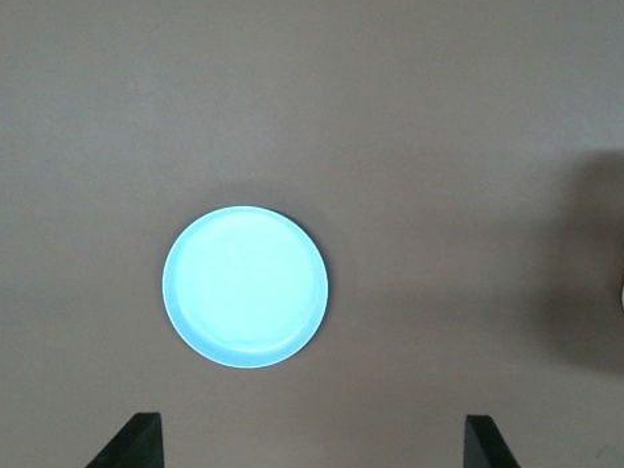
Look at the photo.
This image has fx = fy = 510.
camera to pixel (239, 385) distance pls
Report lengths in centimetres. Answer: 61.1
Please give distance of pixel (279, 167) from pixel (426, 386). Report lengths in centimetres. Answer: 30.9
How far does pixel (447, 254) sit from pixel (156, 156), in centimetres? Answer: 34.6
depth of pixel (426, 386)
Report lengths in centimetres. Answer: 59.6
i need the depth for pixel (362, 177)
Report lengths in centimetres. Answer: 57.4
